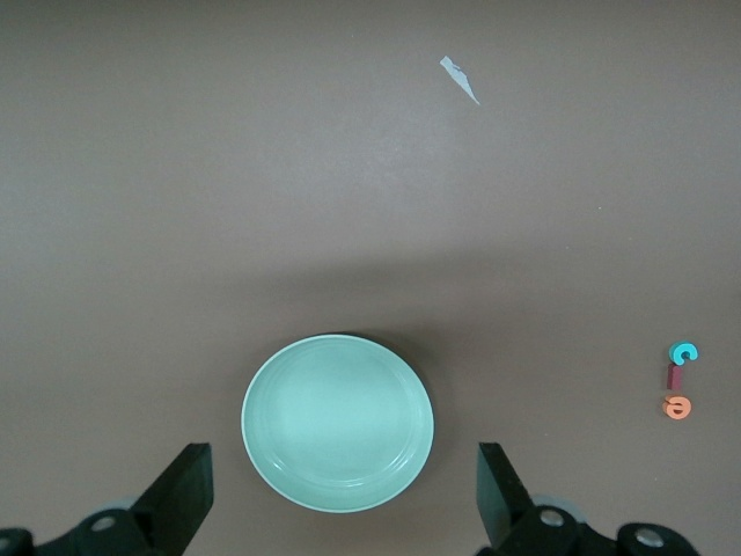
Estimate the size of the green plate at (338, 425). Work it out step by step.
Real size ≈ 19.5 cm
Opposite edges: (242, 423), (433, 423)
Size in pixels = 433 − 242 = 191 px
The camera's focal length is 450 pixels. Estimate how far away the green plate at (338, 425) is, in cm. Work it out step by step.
Distance = focal length × real size ÷ size in pixels = 450 × 19.5 ÷ 191 = 45.9 cm
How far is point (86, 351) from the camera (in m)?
0.472
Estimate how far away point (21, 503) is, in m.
0.506
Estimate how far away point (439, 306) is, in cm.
45.7
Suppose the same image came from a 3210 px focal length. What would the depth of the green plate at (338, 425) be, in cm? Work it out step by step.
Distance = focal length × real size ÷ size in pixels = 3210 × 19.5 ÷ 191 = 327.7 cm
